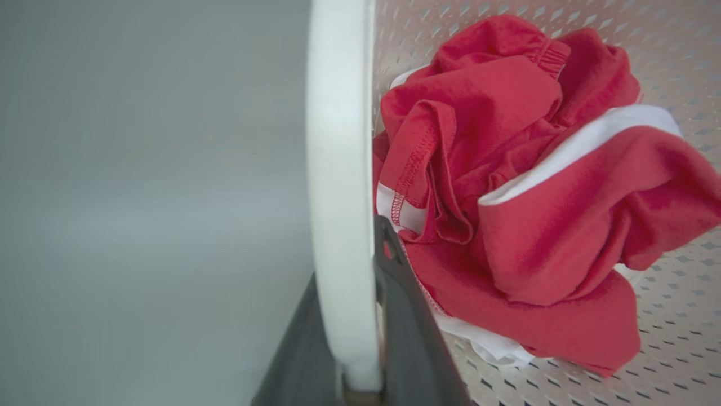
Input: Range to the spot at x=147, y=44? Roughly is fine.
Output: Approx. 0.33 metres
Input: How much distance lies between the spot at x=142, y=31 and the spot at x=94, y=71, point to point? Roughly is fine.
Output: Approx. 0.08 metres
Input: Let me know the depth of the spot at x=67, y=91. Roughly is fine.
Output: Approx. 0.31 metres
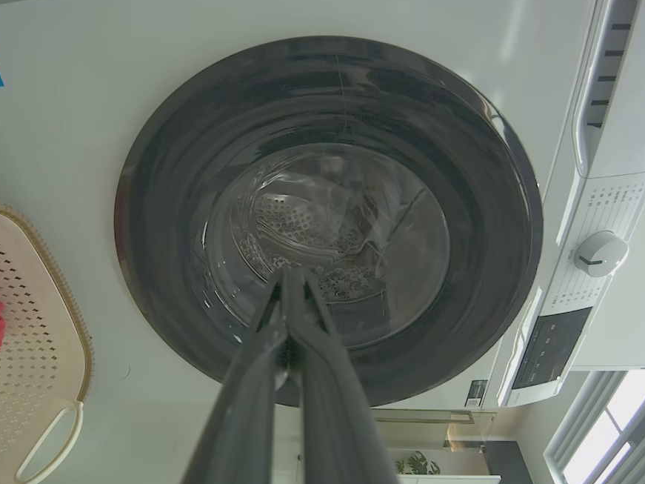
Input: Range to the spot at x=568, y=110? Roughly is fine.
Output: Approx. 0.41 metres
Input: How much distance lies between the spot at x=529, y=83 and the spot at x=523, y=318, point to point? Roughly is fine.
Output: Approx. 0.32 metres
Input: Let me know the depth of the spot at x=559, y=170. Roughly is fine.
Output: Approx. 0.44 metres
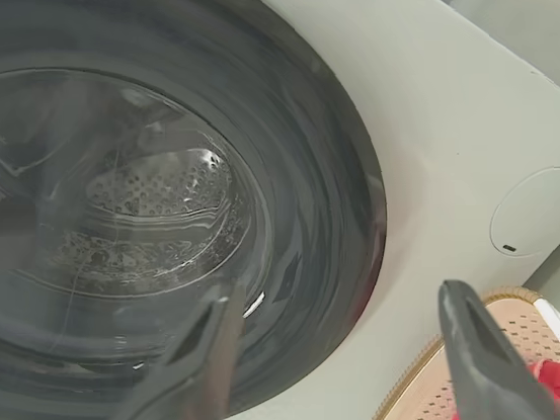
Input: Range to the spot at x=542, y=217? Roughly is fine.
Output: Approx. 0.50 metres
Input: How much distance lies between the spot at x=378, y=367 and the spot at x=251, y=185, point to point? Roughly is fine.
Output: Approx. 0.27 metres
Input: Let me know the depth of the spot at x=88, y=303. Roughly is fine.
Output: Approx. 0.55 metres
